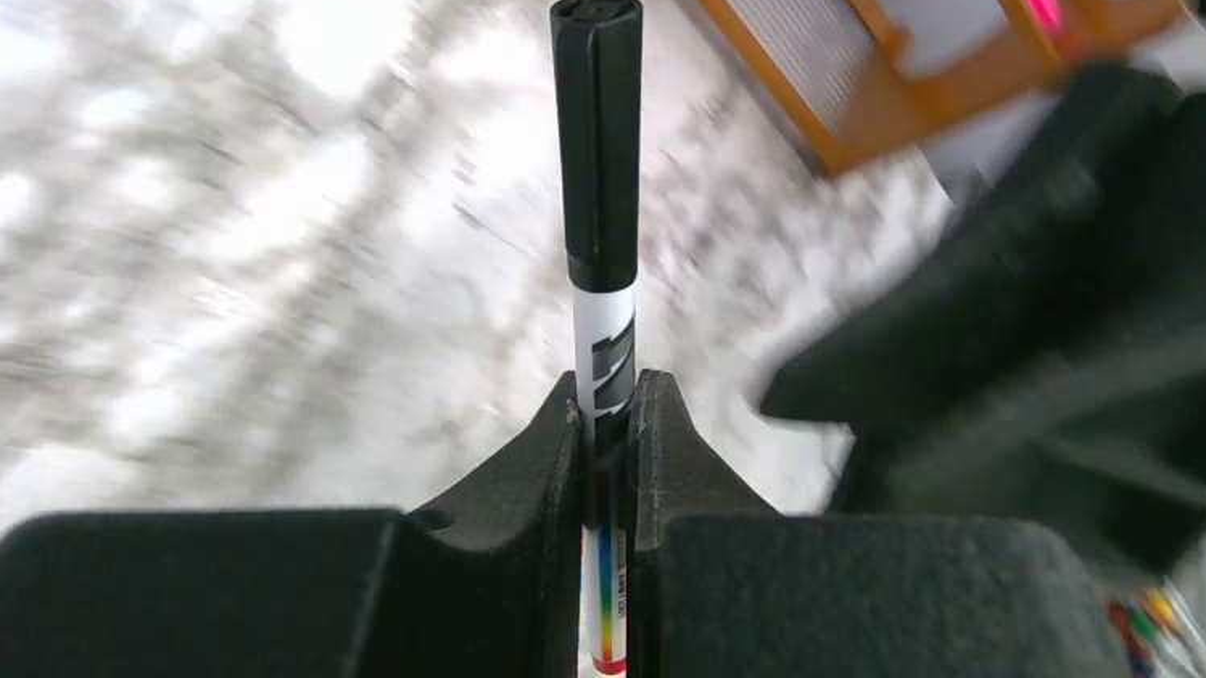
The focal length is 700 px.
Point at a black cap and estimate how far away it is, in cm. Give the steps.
Location: (599, 16)
Opposite edges: (561, 140), (638, 140)
Apparent size = 638 - 561 = 77 px
True size ≈ 1.0 cm
Depth = focal length × true size / apparent size = 700 × 1.0 / 77 = 9.1 cm
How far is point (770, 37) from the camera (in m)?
0.47
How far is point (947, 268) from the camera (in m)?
0.15
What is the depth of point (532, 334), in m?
0.30
